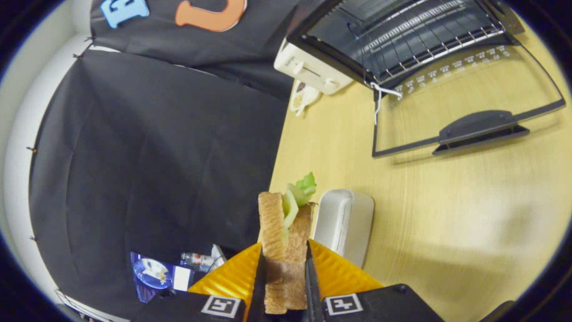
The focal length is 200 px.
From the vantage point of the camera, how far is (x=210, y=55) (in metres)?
0.666

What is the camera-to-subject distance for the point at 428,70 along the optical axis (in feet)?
0.715

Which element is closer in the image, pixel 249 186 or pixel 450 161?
pixel 450 161

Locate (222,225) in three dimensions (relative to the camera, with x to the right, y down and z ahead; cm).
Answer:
(-28.3, 33.1, 82.7)

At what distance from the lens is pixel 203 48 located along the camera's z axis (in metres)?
0.635

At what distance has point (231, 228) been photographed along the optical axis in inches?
33.10

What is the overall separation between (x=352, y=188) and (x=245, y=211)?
2.130 feet

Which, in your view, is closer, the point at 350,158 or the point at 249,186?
the point at 350,158

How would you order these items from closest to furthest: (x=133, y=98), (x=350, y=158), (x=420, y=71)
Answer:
1. (x=420, y=71)
2. (x=350, y=158)
3. (x=133, y=98)

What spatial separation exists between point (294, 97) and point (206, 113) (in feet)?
1.293

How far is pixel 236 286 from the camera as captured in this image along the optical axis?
0.080 meters

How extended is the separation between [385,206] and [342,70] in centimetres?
25.6

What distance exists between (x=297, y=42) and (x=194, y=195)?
0.766 m

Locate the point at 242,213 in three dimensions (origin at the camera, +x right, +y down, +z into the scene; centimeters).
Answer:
(-19.5, 27.0, 85.6)

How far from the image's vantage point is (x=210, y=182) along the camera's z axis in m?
0.804

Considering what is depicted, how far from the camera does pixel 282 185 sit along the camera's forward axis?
54.5 cm

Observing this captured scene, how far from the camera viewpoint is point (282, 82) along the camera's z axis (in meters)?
0.771
